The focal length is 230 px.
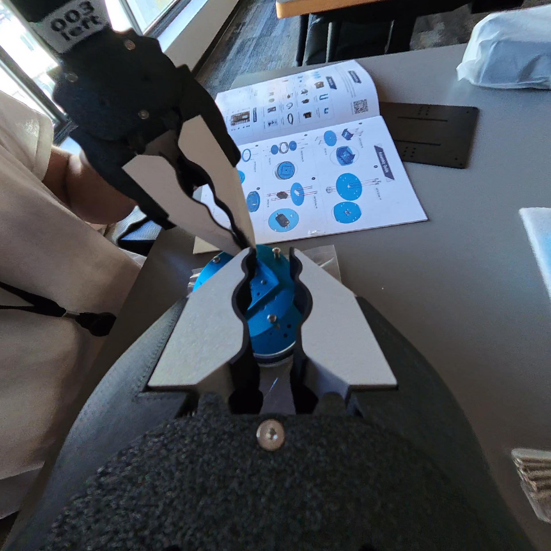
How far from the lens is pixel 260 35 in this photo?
8.528 ft

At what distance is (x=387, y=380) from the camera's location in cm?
6.4

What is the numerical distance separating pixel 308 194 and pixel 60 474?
0.32m

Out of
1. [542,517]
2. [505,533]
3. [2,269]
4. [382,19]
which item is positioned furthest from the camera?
[382,19]

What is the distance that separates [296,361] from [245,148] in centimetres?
39.7

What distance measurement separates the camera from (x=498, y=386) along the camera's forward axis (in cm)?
18.4

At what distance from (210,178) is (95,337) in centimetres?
26.7

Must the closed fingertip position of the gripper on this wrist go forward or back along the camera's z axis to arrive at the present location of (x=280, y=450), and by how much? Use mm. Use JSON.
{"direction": "back", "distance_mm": 105}

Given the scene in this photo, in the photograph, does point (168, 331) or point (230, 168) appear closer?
point (168, 331)

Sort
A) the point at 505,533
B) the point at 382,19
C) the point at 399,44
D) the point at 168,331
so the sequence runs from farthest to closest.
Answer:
the point at 399,44 → the point at 382,19 → the point at 168,331 → the point at 505,533

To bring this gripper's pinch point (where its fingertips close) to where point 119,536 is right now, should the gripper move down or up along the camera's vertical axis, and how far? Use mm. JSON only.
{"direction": "down", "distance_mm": 57}

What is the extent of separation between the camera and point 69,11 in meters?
0.12

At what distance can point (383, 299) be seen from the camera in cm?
23.3

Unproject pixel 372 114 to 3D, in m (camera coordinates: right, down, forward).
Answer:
(0.153, -0.254, 0.365)

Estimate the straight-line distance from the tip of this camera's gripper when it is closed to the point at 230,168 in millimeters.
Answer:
69

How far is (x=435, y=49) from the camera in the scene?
16.72 inches

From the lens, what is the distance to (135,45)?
5.69 inches

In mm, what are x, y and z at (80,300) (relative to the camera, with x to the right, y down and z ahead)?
(-240, 31, 284)

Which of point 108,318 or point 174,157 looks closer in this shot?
point 174,157

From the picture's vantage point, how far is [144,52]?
146 mm

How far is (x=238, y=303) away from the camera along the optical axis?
0.10 meters

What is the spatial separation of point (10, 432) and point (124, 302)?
0.481 ft

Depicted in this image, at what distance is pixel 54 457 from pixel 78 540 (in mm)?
284

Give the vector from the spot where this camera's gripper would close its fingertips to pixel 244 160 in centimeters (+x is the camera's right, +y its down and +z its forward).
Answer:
(-4.9, -16.9, 21.9)

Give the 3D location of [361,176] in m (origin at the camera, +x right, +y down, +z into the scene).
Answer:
(0.117, -0.134, 0.314)

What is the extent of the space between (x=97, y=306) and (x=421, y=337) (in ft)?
1.24

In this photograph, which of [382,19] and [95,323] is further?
[382,19]
